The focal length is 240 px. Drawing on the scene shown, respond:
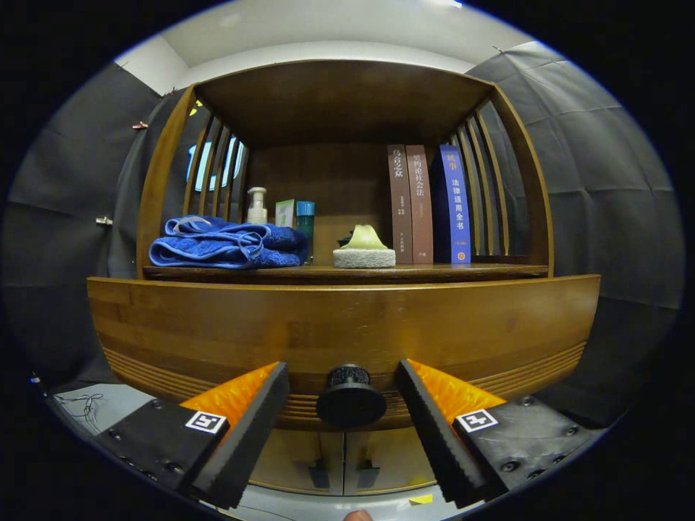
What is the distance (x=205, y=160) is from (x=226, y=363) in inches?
17.17

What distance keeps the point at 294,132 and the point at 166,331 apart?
1.869 ft

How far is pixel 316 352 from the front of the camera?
0.500ft

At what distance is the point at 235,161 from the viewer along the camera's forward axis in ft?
1.570

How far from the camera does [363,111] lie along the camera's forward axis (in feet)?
1.370

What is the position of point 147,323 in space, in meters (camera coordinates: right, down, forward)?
(-0.180, 0.062, 0.148)

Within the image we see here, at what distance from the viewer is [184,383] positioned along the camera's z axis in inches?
5.75

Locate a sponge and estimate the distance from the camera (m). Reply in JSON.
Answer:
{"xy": [364, 250], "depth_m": 0.255}

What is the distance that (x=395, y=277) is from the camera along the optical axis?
0.746 feet

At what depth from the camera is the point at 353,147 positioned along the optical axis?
582 millimetres

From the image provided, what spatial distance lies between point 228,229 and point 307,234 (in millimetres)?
223

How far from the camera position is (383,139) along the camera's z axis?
557mm

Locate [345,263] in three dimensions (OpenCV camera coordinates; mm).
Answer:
(-2, 4, 256)

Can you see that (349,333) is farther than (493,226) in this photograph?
No

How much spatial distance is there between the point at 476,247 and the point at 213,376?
487 millimetres

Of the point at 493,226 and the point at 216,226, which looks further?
the point at 493,226

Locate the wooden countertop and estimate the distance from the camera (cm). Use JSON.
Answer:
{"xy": [491, 271], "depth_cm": 22.6}

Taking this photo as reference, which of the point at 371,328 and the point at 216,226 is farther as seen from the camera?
the point at 216,226

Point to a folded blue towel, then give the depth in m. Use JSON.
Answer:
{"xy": [224, 246], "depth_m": 0.228}

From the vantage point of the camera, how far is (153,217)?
23.9 centimetres
